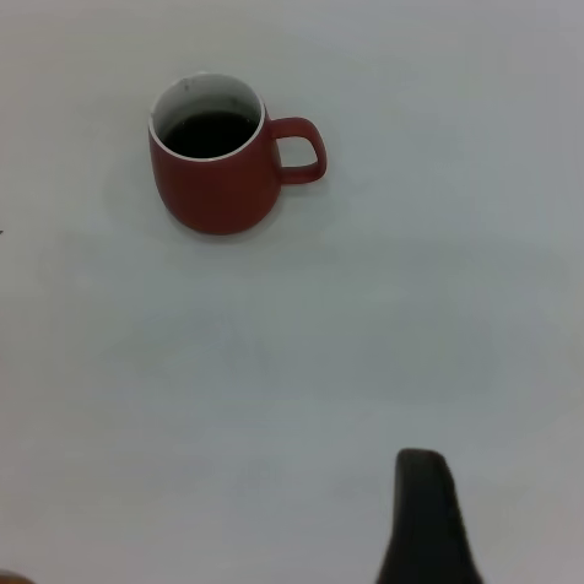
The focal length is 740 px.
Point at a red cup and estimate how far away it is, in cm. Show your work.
Pixel: (216, 179)
Edge pixels: (178, 81), (271, 209)
Apparent size = √((271 − 178)² + (209 − 81)²) = 158 px
Actual size ≈ 11.3 cm
Distance from the camera = focal length × actual size ÷ apparent size = 740 × 11.3 ÷ 158 = 52.9 cm
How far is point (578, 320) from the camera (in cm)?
53.5
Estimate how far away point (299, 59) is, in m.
0.67
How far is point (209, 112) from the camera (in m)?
0.55
